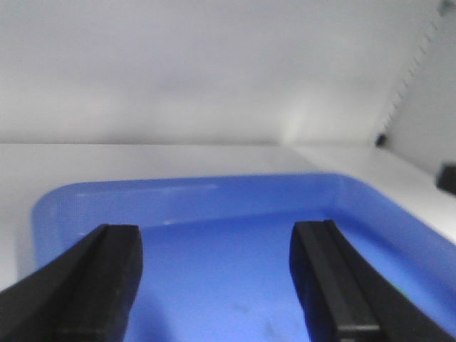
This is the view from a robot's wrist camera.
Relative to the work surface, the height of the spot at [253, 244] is 0.0 inches.
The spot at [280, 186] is 1.0 inches above the work surface.
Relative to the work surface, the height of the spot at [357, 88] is 3.8 inches.
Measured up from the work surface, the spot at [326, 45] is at 5.9 inches.
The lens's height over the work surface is 6.8 inches.
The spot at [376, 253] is 0.0 inches above the work surface.
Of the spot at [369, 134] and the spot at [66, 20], the spot at [369, 134] is lower.
